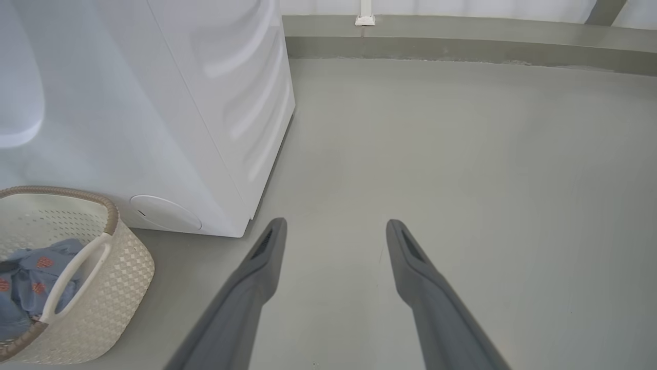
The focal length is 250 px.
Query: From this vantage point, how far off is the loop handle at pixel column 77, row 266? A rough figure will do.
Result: about 26 centimetres
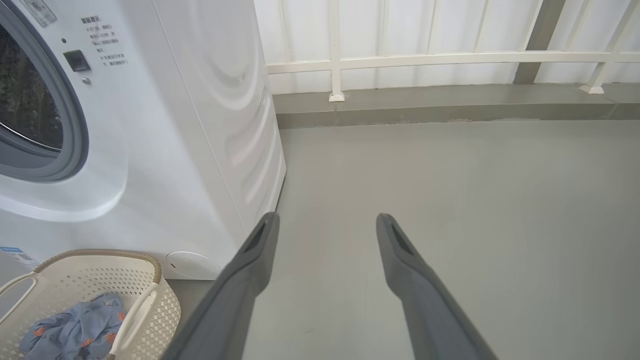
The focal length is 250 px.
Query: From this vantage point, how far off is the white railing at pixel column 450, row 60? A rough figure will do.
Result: about 89 centimetres
